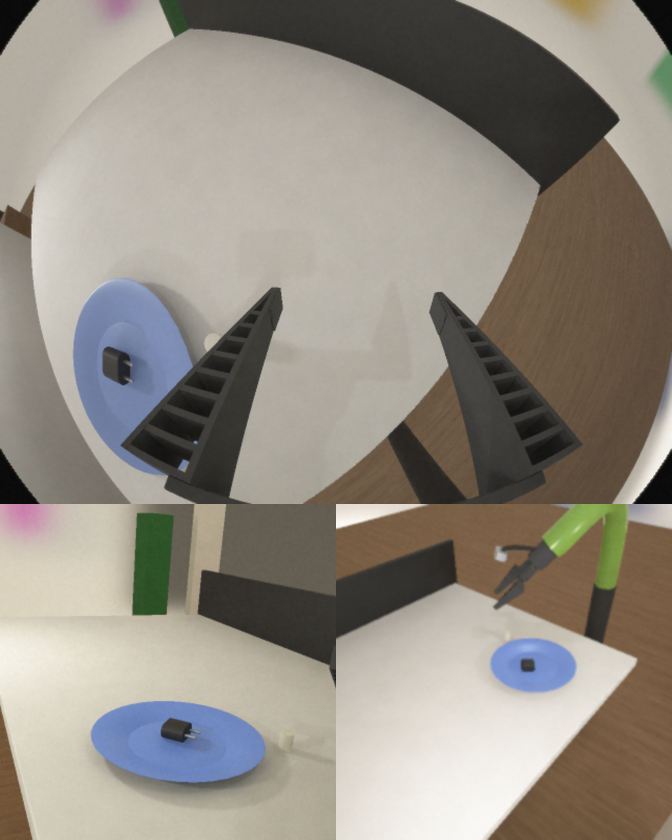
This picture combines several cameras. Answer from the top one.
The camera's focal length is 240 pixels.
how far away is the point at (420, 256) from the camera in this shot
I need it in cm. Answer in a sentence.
From where the picture was taken, the point at (420, 256) is about 23.4 centimetres away.
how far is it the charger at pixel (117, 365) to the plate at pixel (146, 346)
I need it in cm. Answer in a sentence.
distance from the charger at pixel (117, 365) to the plate at pixel (146, 346) is roughly 4.8 centimetres
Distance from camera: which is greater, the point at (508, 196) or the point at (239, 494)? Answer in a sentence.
Of the two, the point at (508, 196) and the point at (239, 494), the farther is the point at (508, 196).
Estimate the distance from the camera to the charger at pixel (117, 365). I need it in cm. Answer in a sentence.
Judging by eye, the charger at pixel (117, 365) is 16.8 centimetres from the camera.
